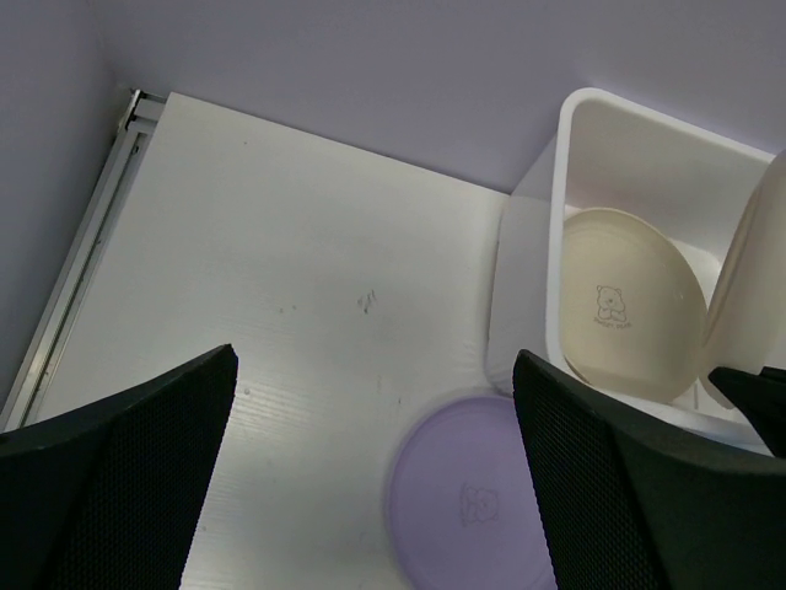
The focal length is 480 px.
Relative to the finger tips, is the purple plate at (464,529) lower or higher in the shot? lower
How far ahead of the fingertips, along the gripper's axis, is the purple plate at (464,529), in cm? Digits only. 3.6
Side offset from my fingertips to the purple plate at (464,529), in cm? 7.3 to the right
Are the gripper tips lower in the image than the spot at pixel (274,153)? yes
